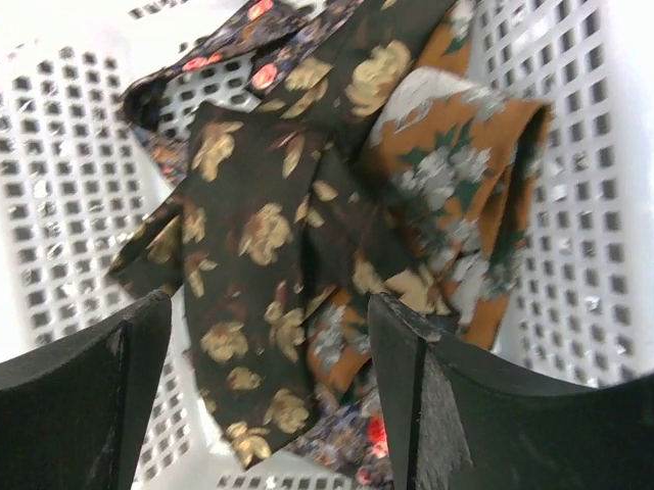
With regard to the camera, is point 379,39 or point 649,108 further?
point 379,39

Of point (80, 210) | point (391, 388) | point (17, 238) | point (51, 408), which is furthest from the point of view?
point (80, 210)

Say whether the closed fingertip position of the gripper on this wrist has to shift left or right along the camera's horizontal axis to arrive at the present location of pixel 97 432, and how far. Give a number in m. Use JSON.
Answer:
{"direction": "left", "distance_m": 0.028}

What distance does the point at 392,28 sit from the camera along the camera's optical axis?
0.200m

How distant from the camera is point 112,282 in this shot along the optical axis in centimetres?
23.5

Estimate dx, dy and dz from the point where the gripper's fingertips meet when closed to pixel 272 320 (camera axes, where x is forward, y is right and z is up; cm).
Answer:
(7.3, -0.7, -1.9)

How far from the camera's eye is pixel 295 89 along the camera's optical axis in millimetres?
230

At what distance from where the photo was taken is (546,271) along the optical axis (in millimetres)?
195

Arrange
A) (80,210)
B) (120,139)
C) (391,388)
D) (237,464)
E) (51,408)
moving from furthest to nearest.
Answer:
(237,464) → (120,139) → (80,210) → (391,388) → (51,408)

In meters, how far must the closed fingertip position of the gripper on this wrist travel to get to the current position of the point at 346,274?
0.060

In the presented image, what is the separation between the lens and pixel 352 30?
0.212 meters

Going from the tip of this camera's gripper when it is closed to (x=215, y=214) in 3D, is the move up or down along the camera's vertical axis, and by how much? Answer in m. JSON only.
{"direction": "up", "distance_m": 0.034}

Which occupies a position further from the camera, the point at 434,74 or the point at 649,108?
the point at 434,74

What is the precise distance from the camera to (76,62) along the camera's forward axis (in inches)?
8.92

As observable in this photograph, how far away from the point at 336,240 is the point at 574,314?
99 millimetres

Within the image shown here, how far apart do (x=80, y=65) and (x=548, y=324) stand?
0.265m

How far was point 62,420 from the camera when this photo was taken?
0.074 meters

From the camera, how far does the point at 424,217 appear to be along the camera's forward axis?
198 mm

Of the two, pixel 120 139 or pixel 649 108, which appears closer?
pixel 649 108

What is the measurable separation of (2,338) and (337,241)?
0.159 meters

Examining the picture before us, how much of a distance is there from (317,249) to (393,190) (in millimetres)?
45

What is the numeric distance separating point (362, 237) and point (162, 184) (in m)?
0.149

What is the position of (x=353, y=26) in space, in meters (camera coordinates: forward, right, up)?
(0.211, 0.012, 0.104)

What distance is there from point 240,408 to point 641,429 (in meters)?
0.236

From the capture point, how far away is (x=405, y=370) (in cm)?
10.6

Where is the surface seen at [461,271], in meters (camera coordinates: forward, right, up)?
(0.208, 0.061, -0.012)

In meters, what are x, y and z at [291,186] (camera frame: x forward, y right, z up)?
(0.199, -0.016, 0.026)
